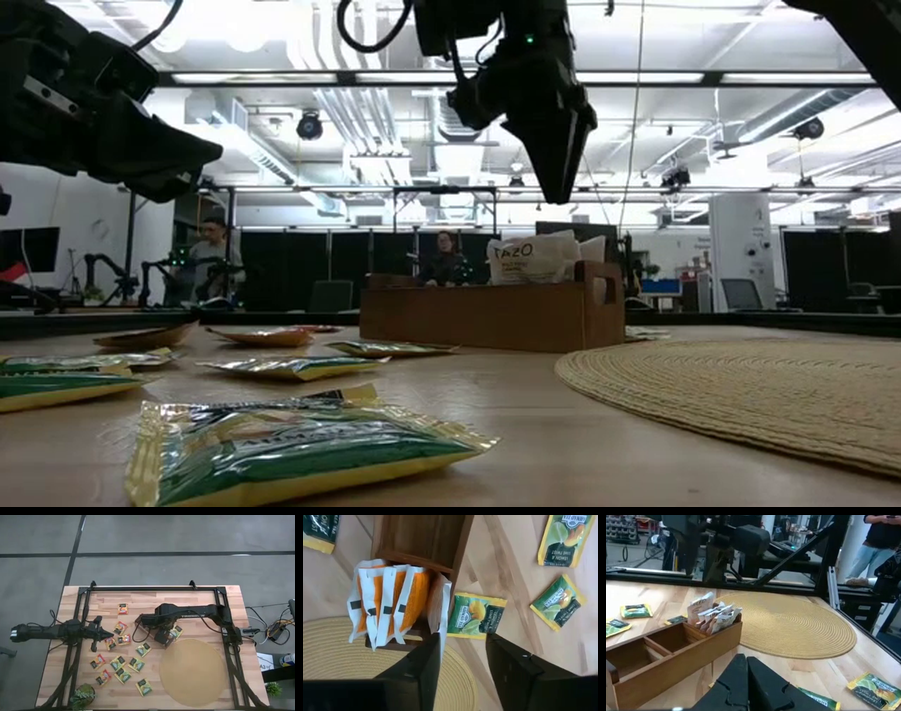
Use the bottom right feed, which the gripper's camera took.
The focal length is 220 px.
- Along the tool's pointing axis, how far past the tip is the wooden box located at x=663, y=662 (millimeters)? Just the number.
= 149
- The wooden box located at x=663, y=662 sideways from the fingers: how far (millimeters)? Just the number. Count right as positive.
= -94
